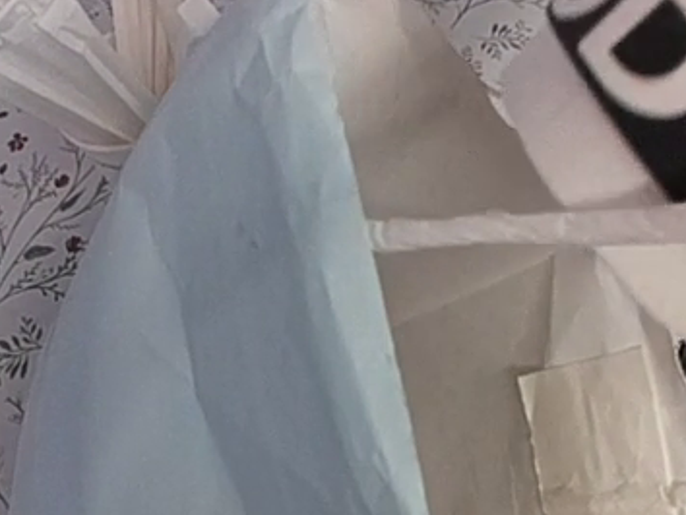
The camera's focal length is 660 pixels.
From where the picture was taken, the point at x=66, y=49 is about 21.7 centimeters away.
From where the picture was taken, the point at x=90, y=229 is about 41.4 centimeters away.
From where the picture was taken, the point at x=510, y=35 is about 47.8 centimeters away.
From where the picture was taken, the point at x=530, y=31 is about 48.0 centimeters away.
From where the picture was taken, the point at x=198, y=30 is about 21.1 centimeters away.
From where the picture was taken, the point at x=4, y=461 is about 34.8 centimeters away.
